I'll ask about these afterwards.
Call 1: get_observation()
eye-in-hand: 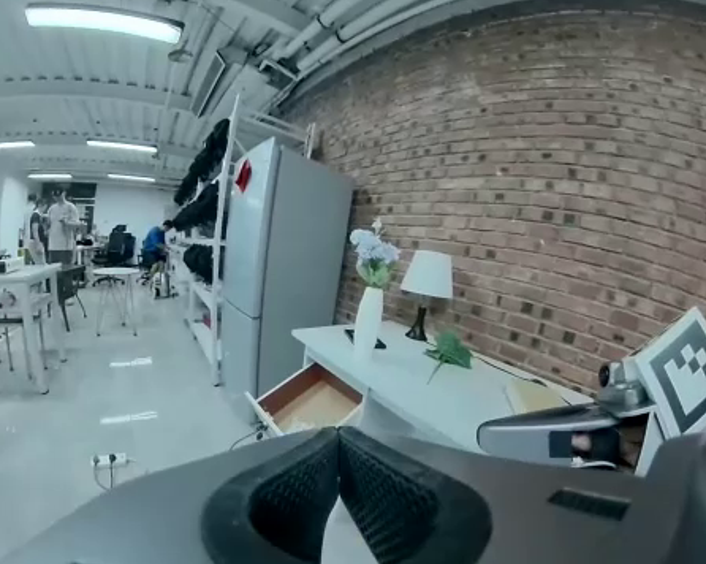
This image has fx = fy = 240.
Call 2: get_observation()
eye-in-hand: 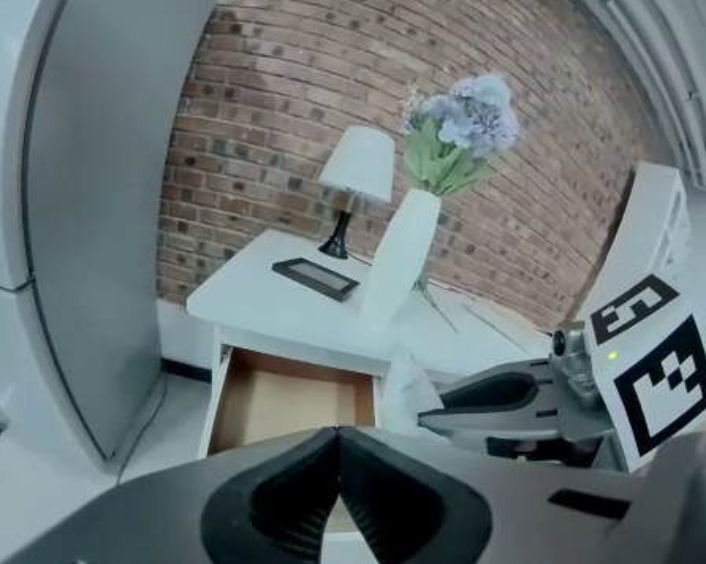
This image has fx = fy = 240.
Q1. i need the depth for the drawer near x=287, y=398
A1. 449 mm

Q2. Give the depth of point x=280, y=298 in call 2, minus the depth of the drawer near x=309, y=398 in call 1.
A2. -465 mm

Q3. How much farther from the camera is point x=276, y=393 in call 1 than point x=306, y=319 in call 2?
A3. 432 mm

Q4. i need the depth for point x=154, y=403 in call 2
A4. 706 mm

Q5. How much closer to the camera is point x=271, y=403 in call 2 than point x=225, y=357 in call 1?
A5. 923 mm

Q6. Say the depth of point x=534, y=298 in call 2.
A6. 1143 mm

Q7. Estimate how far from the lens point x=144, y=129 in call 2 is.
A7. 443 mm

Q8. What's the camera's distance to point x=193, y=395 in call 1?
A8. 1291 mm

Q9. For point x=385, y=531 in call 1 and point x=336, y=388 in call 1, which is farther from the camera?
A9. Point x=336, y=388 in call 1

